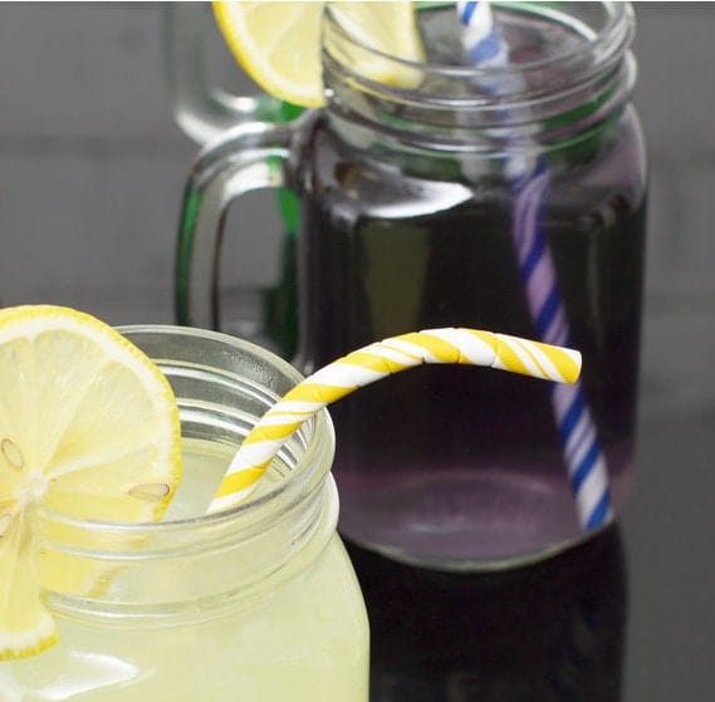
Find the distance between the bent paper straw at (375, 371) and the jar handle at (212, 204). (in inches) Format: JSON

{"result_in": 7.3}

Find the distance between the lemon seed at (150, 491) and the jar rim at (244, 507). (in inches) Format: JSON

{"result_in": 1.0}

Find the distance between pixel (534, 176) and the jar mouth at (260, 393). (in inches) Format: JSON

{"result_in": 4.9}

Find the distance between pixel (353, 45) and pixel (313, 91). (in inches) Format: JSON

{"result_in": 1.3}

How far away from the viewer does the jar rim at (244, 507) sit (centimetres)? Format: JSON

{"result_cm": 57.3}

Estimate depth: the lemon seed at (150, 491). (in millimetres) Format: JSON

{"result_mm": 591}

